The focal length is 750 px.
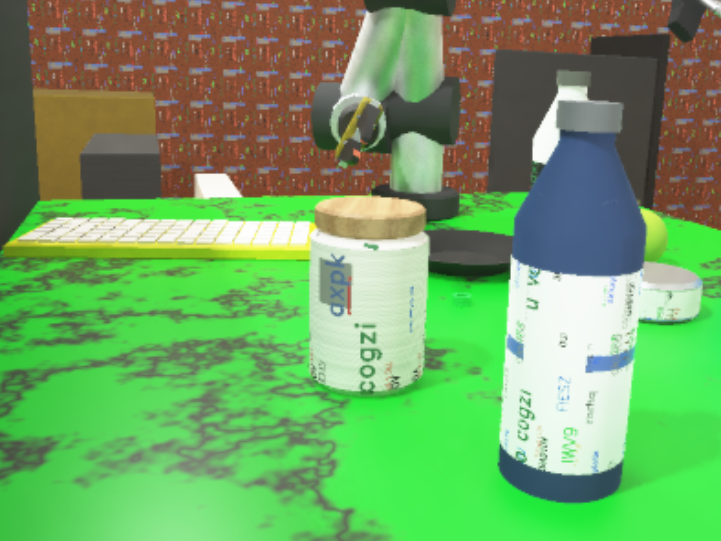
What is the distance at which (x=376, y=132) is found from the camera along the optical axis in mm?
918

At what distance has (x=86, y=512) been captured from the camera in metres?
0.351

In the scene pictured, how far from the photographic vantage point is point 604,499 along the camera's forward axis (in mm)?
355

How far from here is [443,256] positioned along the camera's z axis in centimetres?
79.7

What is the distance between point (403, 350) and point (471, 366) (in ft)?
0.248

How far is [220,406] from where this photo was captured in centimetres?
45.4

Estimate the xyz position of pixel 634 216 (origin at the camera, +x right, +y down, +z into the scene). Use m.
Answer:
(0.123, -0.024, 0.327)

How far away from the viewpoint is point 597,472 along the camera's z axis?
350mm

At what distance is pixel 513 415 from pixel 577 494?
46 millimetres

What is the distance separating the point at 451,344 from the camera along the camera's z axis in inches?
21.85

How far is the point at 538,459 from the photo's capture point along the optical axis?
35.3 cm

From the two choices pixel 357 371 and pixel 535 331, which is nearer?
pixel 535 331

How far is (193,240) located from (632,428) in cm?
50.6

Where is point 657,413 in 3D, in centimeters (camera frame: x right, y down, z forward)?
(18.0, 8.7, 44.4)

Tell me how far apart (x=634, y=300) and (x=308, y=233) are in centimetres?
54.8
